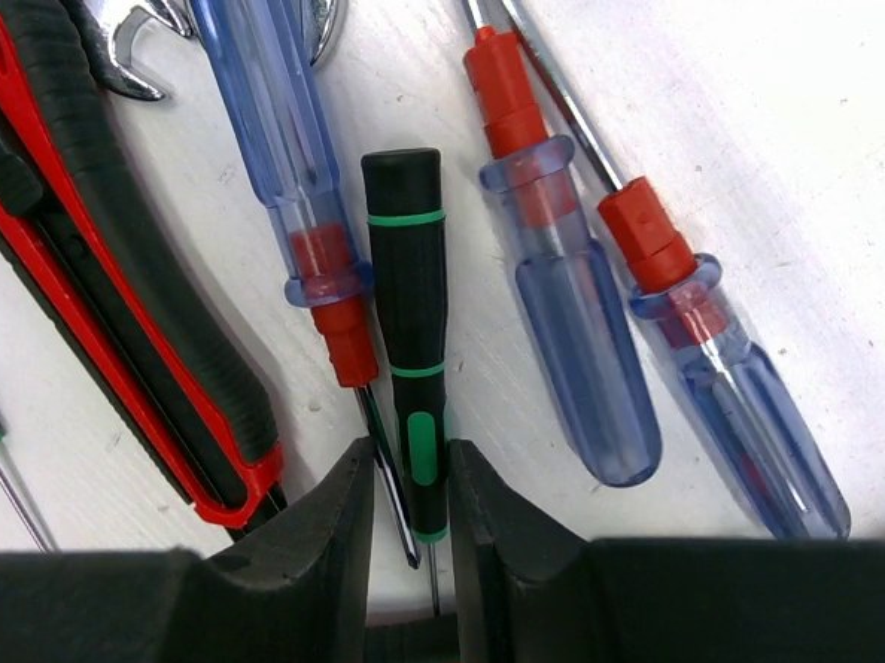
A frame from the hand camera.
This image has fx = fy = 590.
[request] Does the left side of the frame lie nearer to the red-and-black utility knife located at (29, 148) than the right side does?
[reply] Yes.
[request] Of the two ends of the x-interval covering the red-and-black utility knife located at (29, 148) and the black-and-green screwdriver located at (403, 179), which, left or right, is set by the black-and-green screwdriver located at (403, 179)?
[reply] Right.
